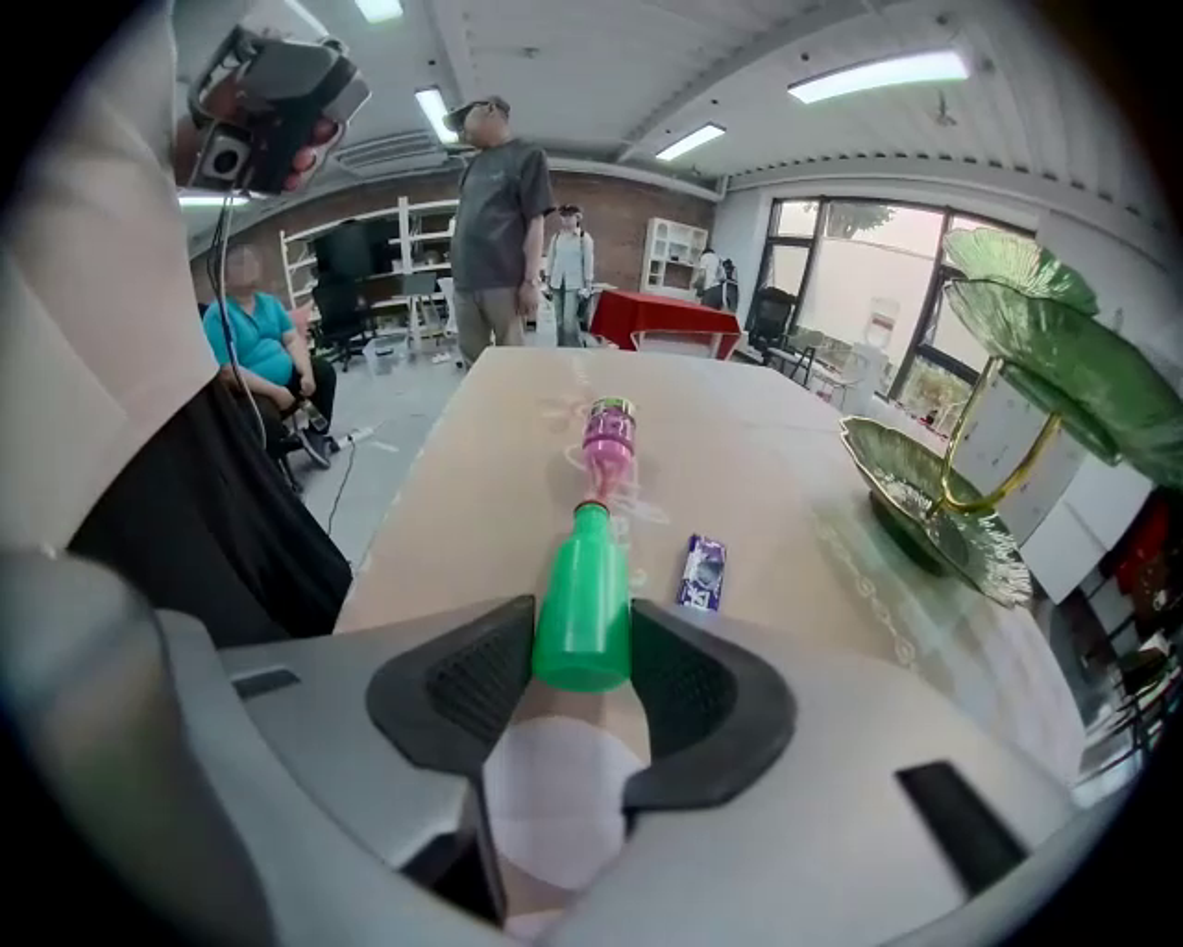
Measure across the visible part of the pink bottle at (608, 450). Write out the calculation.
Actual span ≈ 3.4 cm
Edges: (582, 449), (632, 452)
Apparent span = √((632 − 582)² + (452 − 449)²) = 50 px
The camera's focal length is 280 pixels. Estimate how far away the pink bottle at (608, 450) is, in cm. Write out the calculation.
Depth = focal length × actual span ÷ apparent span = 280 × 3.4 ÷ 50 = 19.0 cm
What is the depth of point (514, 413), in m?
0.274
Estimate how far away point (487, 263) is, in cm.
95.6
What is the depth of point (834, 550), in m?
0.157
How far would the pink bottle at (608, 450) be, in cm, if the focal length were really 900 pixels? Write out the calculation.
Depth = focal length × actual span ÷ apparent span = 900 × 3.4 ÷ 50 = 61.2 cm
